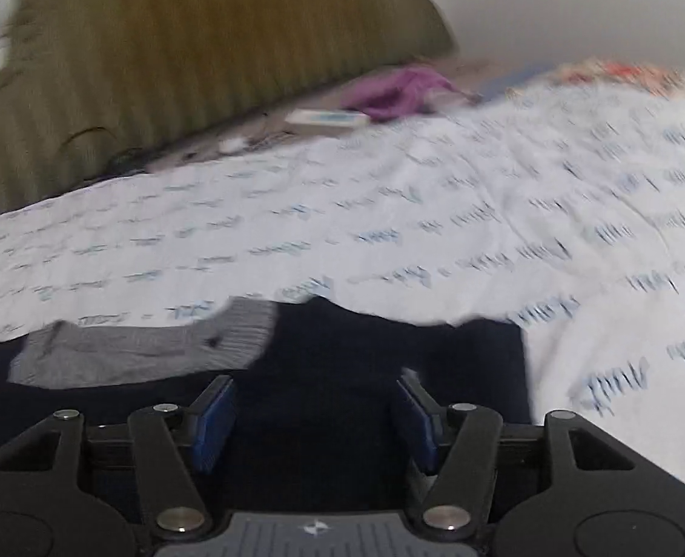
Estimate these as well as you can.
I need to know which is nearer the camera, the spot at pixel (88, 392) or the spot at pixel (624, 123). Answer: The spot at pixel (88, 392) is closer to the camera.
If I drew a straight line from the spot at pixel (624, 123) to the spot at pixel (588, 151), how long would it be? Answer: Around 0.084m.
the camera and the spot at pixel (588, 151) more than 0.77m apart? Answer: No
Along the viewing direction, how far away is the spot at pixel (190, 494)? Answer: Its depth is about 0.061m.
Which is at less depth: the spot at pixel (430, 304) or the spot at pixel (593, 456)? Answer: The spot at pixel (593, 456) is closest.
Tell me the distance from the viewpoint to the spot at pixel (13, 300). Answer: Estimated at 0.371m.
What is the Euclidean distance between the spot at pixel (13, 300) and the spot at pixel (593, 456)? Answer: That's roughly 0.482m.
So how far is the spot at pixel (430, 304) from the spot at pixel (190, 494)? Answer: It comes to 0.217m.
